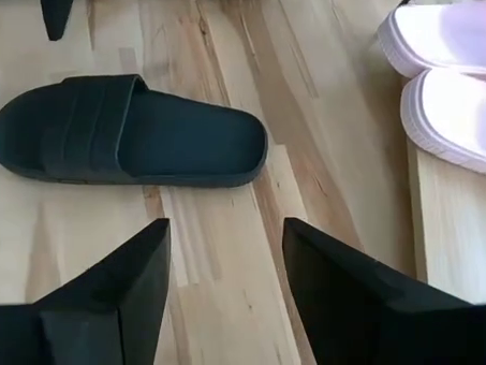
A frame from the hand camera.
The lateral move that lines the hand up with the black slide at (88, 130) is 96 millimetres left.
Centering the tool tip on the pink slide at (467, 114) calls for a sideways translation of 225 millimetres right.
